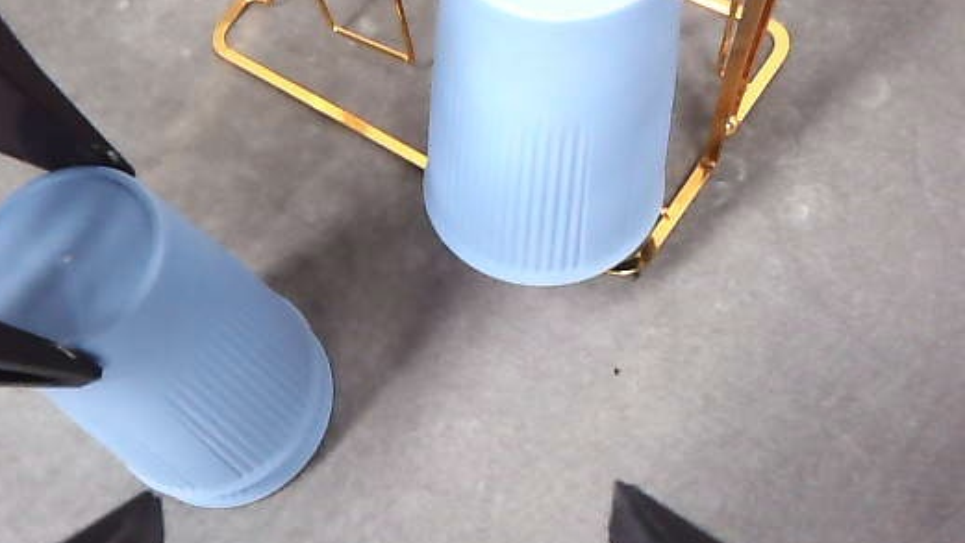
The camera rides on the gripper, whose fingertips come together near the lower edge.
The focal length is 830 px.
Input: how far forward must the claw go to be level with the blue ribbed cup @ <210, 401>
Output: 11.7 cm.
Input: Need to know: does aligning with the blue ribbed cup @ <210, 401> require a leftward move of the jaws? True or false?
Output: true
